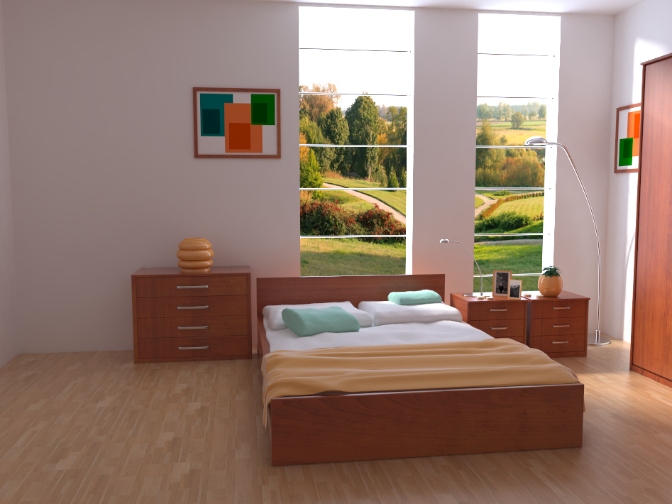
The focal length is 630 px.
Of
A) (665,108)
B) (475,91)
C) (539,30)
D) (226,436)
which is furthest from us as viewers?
(539,30)

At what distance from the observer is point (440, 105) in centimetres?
494

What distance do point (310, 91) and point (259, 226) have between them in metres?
2.57

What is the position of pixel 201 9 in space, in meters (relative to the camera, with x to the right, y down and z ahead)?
(-0.99, -1.77, 4.60)

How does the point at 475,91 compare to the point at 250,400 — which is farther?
the point at 475,91

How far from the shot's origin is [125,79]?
456 cm

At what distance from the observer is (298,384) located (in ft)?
9.14

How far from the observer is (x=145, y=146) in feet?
15.2

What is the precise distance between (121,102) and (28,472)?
2811 mm

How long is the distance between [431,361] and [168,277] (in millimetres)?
2058

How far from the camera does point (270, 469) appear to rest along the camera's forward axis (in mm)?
2663

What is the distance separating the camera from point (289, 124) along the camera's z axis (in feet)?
15.6

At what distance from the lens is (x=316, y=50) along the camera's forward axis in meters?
6.80

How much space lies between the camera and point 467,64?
4940 mm

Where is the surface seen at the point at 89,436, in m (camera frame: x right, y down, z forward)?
(-1.19, 0.89, 3.03)

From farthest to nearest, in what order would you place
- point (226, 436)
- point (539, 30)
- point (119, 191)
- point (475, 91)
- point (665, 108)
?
point (539, 30) → point (475, 91) → point (119, 191) → point (665, 108) → point (226, 436)

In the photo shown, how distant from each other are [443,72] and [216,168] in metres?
1.91

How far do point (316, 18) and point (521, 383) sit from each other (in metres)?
5.10

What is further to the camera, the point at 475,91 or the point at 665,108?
the point at 475,91

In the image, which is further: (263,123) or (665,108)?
(263,123)

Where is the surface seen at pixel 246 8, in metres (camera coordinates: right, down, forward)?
(-0.66, -1.80, 4.65)

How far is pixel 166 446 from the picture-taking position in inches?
115

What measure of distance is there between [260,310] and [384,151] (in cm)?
305
